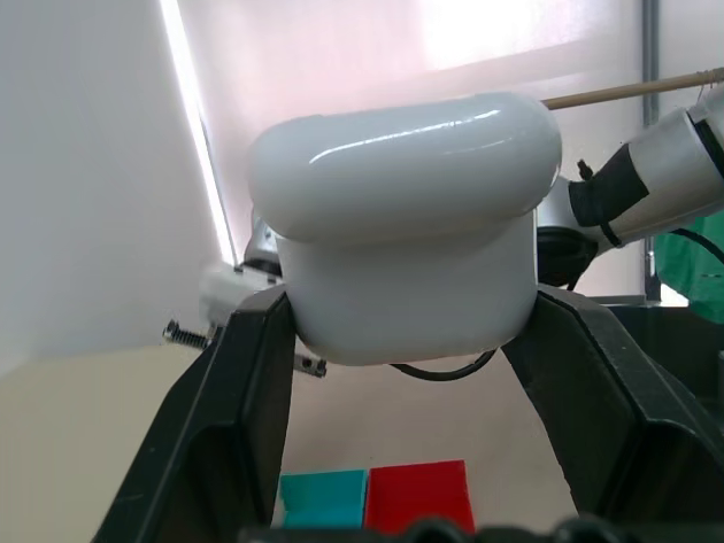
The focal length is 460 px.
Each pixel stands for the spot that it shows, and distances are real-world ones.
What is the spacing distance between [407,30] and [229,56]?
0.419 meters

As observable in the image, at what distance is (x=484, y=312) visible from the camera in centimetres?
8.6

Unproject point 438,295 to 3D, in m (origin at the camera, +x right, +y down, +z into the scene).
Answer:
(0.014, 0.005, 0.084)

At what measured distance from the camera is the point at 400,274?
83 mm

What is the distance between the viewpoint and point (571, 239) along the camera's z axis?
0.308 m

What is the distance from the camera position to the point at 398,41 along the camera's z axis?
0.970 metres

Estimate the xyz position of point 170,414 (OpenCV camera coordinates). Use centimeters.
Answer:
(-2.7, 2.0, 6.3)

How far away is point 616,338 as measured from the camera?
70mm

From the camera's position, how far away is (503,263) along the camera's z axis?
8.3 centimetres

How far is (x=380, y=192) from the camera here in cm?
6.9

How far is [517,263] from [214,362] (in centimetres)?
5.6

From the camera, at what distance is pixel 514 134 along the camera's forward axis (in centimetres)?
6.8

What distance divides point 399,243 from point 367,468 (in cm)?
32.8

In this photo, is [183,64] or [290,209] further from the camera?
[183,64]

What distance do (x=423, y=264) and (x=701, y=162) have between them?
0.265 m

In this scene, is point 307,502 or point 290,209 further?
point 307,502

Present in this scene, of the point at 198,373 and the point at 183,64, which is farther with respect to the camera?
the point at 183,64

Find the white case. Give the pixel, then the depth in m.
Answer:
(405, 226), 0.073 m
